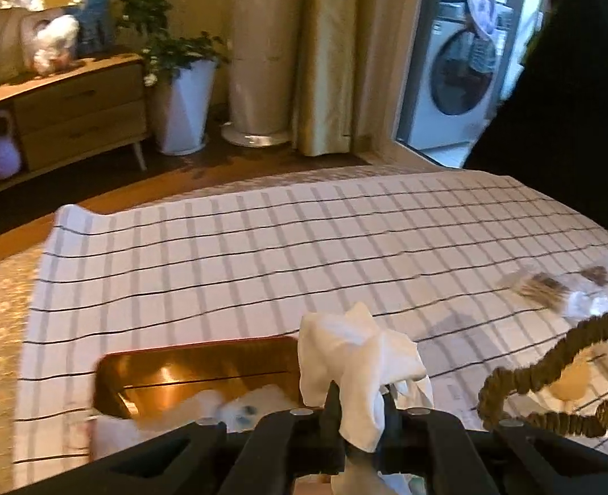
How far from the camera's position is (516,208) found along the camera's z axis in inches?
25.89

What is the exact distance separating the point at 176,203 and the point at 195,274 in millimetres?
161

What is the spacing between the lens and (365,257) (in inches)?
20.81

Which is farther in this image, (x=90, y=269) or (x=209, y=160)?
(x=209, y=160)

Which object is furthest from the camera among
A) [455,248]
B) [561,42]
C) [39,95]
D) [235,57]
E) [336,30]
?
[235,57]

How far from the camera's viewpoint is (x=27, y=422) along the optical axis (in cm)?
31.6

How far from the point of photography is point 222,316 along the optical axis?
0.44 meters

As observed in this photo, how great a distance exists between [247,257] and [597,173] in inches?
27.04

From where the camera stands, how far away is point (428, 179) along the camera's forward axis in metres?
0.71

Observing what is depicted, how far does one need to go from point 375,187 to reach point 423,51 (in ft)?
4.22

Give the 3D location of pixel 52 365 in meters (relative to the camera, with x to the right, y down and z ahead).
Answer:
(-0.263, 0.112, 0.372)

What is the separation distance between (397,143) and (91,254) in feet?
4.75

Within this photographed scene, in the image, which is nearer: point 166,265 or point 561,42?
point 166,265

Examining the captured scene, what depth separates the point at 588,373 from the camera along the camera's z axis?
36.2 centimetres

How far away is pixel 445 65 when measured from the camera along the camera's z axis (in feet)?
5.79

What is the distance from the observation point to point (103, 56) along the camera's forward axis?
1.44 m

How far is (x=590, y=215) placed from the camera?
678mm

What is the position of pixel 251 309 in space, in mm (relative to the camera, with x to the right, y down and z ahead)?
(-56, 65, 450)

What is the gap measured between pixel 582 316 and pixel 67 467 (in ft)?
1.95

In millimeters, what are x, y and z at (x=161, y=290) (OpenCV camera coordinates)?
(-163, 45, 467)

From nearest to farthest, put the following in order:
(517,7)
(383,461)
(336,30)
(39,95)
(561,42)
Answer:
(383,461) → (561,42) → (39,95) → (336,30) → (517,7)

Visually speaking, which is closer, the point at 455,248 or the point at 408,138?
the point at 455,248

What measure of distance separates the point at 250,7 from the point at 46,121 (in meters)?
0.87
